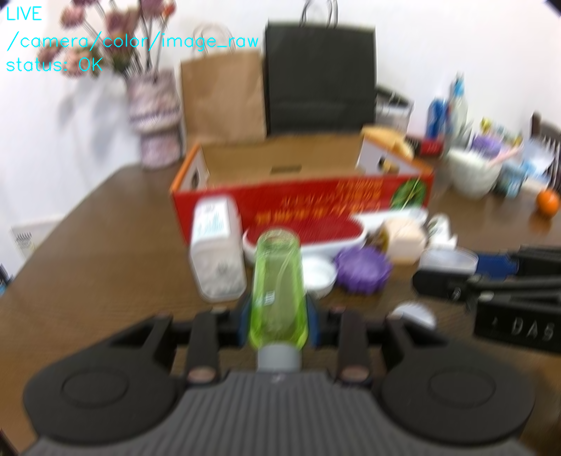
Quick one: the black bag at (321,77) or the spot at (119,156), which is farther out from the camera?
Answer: The spot at (119,156).
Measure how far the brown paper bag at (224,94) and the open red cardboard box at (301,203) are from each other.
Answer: 16.6 inches.
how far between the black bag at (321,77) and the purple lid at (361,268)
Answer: 18.7 inches.
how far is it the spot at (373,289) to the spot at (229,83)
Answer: 21.8 inches.
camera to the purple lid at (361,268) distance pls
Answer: 9.0 inches.
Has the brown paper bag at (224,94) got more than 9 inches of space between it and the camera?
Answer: Yes.
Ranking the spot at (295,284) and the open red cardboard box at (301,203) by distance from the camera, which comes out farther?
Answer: The open red cardboard box at (301,203).
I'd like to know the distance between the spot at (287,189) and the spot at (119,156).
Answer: 25.5 inches.
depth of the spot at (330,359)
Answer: 6.8 inches.
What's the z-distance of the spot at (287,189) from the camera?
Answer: 10.9 inches.
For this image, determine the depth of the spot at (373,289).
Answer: 8.6 inches.
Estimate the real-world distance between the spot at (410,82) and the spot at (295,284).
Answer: 30.3 inches.
